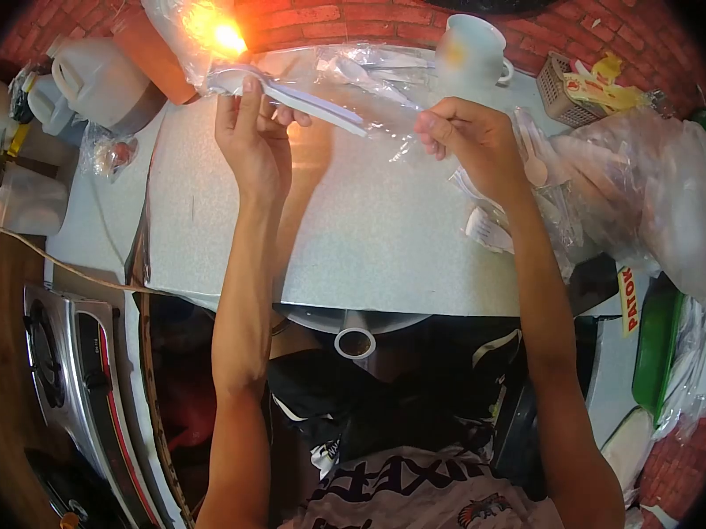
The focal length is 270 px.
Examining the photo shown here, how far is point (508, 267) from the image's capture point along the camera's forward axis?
32.6cm

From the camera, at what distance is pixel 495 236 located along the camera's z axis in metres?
0.32

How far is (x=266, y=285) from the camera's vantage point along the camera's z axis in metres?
0.30

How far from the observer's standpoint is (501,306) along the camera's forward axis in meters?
0.33

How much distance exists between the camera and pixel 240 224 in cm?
26.2

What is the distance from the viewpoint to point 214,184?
1.148 ft

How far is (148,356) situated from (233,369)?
21.1 cm

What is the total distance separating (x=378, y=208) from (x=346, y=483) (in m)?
0.35

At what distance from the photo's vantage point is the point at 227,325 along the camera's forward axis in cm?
28.8

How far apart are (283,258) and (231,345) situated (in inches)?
5.03

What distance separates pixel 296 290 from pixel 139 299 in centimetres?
27.7

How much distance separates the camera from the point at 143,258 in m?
0.34

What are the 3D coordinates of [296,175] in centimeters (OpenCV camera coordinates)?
(-7.5, -12.0, 34.5)

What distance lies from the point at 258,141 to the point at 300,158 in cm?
14.1

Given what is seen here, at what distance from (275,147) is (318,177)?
0.09 m

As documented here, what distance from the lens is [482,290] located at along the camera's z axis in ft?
1.08

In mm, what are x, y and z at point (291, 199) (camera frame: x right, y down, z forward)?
(-81, -86, 343)

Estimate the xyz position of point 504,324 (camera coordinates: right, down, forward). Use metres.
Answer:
(0.343, 0.135, 0.534)
